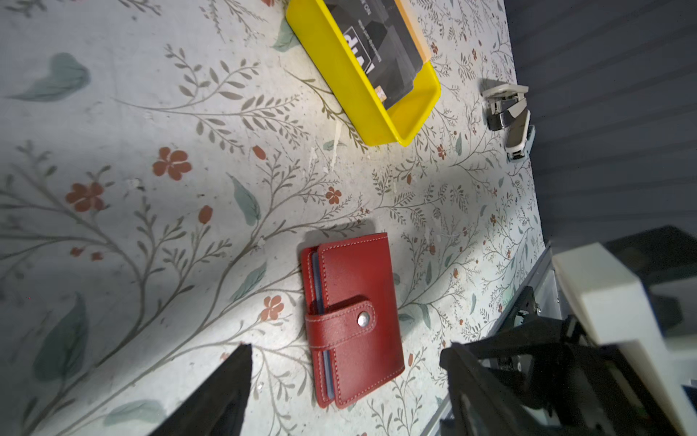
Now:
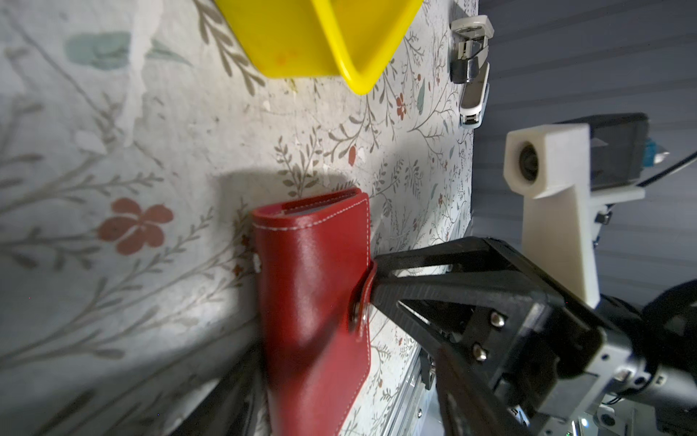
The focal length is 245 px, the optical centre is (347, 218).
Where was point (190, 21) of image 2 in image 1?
[346, 133]
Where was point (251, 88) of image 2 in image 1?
[363, 151]
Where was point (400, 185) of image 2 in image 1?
[446, 200]
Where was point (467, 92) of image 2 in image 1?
[510, 135]
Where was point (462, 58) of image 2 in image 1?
[495, 113]
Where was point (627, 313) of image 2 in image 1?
moved
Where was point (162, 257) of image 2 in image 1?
[338, 208]
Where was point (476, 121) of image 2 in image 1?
[522, 156]
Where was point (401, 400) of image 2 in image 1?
hidden
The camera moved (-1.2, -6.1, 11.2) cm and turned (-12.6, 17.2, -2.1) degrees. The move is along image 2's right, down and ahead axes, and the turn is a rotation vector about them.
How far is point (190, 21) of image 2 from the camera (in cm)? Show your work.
Same point in image 1: (346, 133)
Lens distortion: small, but non-square pixels can throw off triangulation
Estimated depth ~ 6.7 cm
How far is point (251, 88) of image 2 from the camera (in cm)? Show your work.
Same point in image 1: (363, 151)
Lens distortion: small, but non-square pixels can throw off triangulation
Estimated depth ~ 8.4 cm
